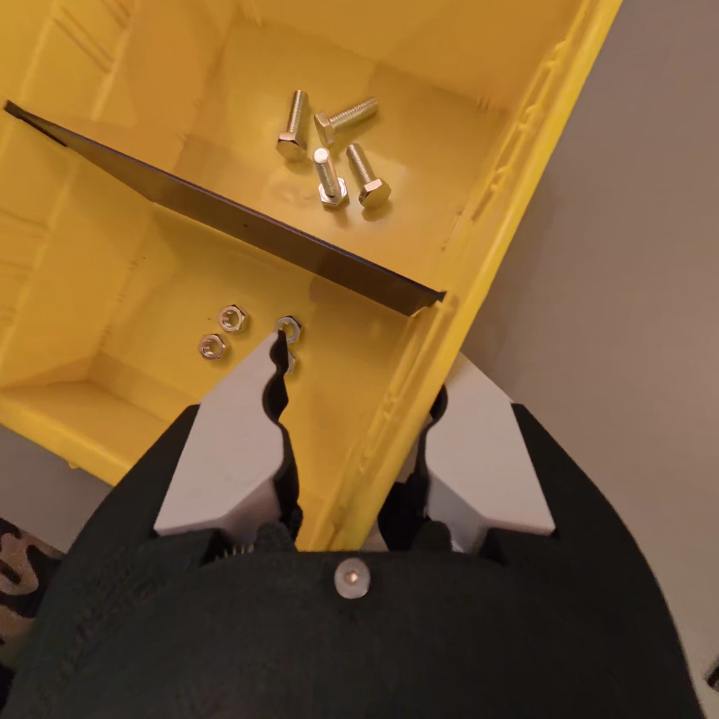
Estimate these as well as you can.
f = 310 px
Prompt: camera to the spot at pixel (82, 60) distance pls
Response: about 144 millimetres

Prompt: the depth at the spot at pixel (653, 383)?
Response: about 178 millimetres

Prompt: How far apart are the spot at pixel (82, 60) and the spot at pixel (653, 383) in real space, point to point?
Response: about 333 millimetres

Prompt: From the spot at pixel (547, 70), how far is the spot at pixel (301, 516)?
Response: about 242 millimetres

Prompt: The spot at pixel (110, 285) — depth?
Response: about 199 millimetres

Prompt: Estimate the camera's range to the spot at pixel (547, 70).
Response: about 118 millimetres

Prompt: Tell me how much more distant the spot at pixel (426, 31) is than the spot at pixel (160, 681).
Response: about 127 millimetres

